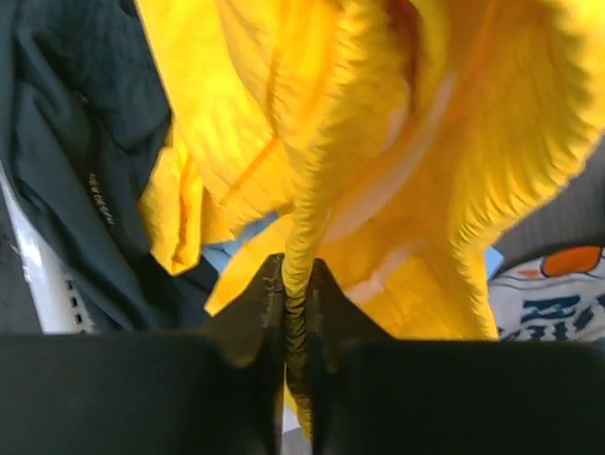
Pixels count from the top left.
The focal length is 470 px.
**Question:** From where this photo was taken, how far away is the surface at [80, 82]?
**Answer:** 0.277 meters

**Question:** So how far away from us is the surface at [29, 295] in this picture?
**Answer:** 0.358 meters

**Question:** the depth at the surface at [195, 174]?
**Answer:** 0.290 meters

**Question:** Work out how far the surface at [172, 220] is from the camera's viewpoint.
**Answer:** 0.298 meters

